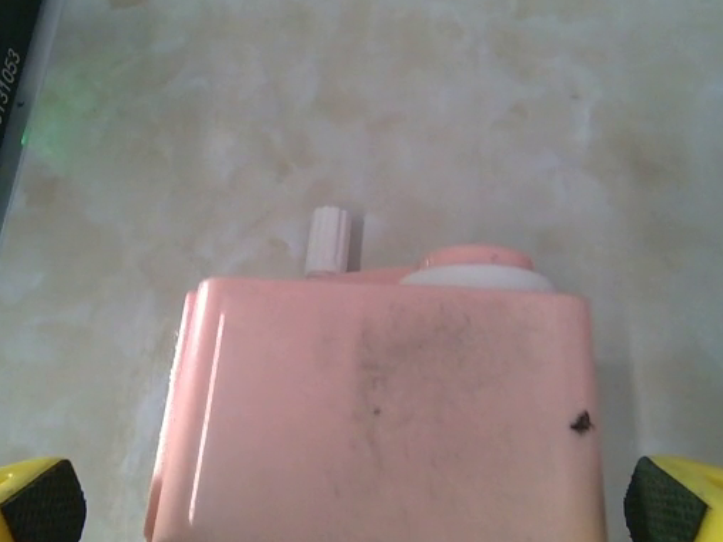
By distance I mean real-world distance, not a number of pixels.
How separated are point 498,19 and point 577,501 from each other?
15.2 centimetres

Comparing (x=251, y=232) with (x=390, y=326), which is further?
(x=251, y=232)

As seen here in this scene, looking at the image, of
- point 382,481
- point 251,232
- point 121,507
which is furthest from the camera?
point 251,232

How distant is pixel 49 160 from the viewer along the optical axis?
7.09 inches

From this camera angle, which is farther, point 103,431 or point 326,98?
point 326,98

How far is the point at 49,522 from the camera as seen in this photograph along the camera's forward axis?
0.084m

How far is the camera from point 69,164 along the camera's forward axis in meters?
0.179

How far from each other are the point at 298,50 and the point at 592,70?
3.72 inches

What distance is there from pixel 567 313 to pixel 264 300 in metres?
0.055

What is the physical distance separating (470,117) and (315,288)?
0.096m

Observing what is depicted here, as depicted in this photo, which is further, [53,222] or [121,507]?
[53,222]

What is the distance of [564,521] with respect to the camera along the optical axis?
0.090 m

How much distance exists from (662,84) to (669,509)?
0.136m

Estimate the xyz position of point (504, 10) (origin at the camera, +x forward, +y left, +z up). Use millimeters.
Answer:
(184, -47, 86)

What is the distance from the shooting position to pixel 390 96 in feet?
0.582

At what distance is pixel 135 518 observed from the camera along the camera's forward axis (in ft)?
0.466

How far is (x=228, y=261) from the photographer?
164 mm

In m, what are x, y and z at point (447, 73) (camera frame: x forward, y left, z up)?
(0.179, -0.027, 0.063)

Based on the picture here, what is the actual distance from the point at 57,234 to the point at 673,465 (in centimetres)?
17.1

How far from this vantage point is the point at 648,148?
0.165 metres

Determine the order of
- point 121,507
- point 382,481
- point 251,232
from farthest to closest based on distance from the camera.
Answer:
point 251,232 > point 121,507 > point 382,481

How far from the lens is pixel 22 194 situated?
17.7 cm

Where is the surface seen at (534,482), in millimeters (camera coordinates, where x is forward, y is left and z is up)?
(92, -28, -35)
